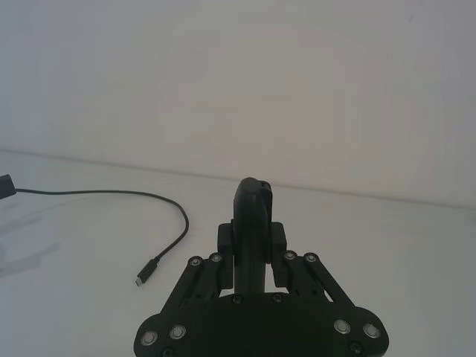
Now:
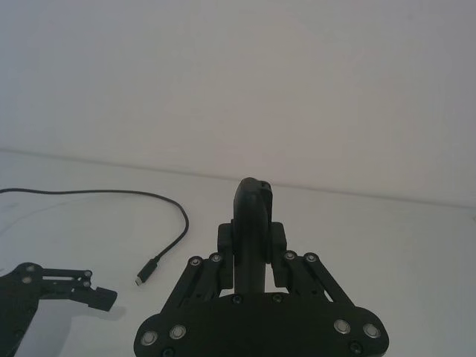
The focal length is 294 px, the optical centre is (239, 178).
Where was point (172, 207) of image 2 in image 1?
[173, 207]
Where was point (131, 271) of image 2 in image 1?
[131, 271]
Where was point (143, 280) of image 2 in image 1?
[143, 281]
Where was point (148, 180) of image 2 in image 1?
[148, 180]
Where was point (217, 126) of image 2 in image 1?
[217, 127]
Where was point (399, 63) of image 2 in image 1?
[400, 63]
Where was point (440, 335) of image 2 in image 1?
[441, 335]
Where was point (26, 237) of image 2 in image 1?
[26, 237]
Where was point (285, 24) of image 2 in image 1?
[285, 25]
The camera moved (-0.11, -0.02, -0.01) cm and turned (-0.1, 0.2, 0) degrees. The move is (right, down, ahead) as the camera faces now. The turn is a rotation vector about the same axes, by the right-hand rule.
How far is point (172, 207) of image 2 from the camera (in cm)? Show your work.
In image 1: (173, 207)
Lens distortion: small
With the camera's turn undone = (173, 207) rotated by (0.1, -0.2, 0) degrees = (172, 207)
Parallax in x = 172 - 172 = 0 px, too small to triangulate
Depth by eye ≈ 46.4 cm
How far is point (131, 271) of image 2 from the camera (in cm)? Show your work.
In image 1: (131, 271)
Lens distortion: small
With the camera's turn undone = (131, 271) rotated by (0.1, -0.2, 0) degrees = (130, 271)
Parallax in x = 130 - 131 = -1 px, too small to triangulate
Depth by eye ≈ 33.1 cm
